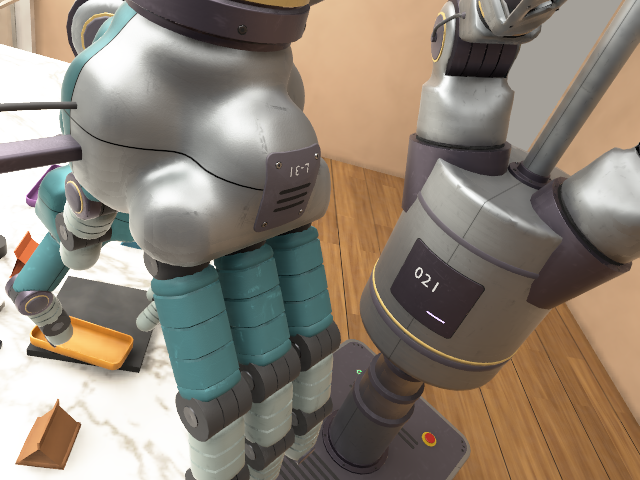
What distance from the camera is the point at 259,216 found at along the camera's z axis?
21.5 centimetres

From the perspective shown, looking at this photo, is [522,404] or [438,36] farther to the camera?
[522,404]

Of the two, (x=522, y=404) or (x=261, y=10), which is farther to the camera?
(x=522, y=404)

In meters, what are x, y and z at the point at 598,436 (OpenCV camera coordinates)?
(1.221, 0.861, 2.120)

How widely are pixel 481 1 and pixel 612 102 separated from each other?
8.887 feet

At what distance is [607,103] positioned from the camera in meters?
2.91

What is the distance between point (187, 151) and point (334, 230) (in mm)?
2528

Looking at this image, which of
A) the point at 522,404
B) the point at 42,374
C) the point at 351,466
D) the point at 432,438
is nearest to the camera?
the point at 42,374

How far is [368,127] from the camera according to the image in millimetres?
3272

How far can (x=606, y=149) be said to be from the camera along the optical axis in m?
2.84

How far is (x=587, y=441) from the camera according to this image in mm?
2078

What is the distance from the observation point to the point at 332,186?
3116 millimetres

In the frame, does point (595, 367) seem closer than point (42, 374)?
No

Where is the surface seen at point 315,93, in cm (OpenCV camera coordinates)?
(-2.9, -94.4, 311.7)

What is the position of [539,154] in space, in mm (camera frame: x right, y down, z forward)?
(391, -152, 863)

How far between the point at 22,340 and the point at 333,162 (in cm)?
287.0

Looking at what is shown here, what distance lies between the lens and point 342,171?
3.32 m

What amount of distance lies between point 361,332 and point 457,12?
1.59 meters

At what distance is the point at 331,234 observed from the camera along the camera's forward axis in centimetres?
269.5

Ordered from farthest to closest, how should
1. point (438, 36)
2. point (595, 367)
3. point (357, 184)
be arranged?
point (357, 184) → point (595, 367) → point (438, 36)

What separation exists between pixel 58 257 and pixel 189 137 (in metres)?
0.36

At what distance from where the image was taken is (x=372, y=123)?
10.680 ft

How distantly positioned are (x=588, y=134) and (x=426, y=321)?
2693mm
